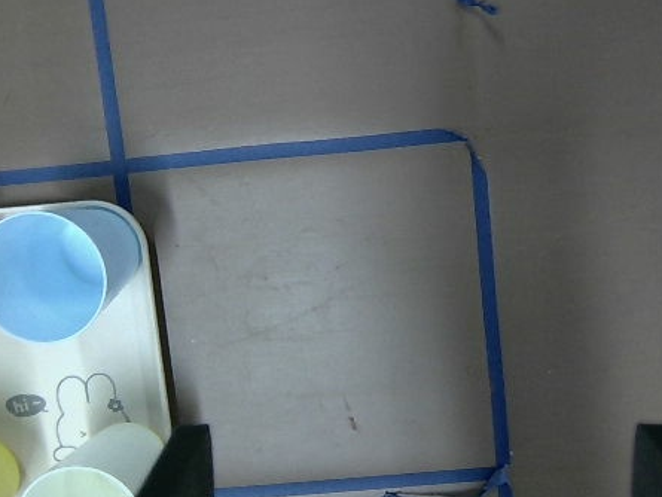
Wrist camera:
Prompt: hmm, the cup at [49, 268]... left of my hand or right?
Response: left

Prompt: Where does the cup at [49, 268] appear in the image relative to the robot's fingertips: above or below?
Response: above

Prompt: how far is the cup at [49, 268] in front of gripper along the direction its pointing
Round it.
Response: 29 cm

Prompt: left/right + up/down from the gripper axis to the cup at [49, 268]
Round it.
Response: left: 23 cm, down: 3 cm

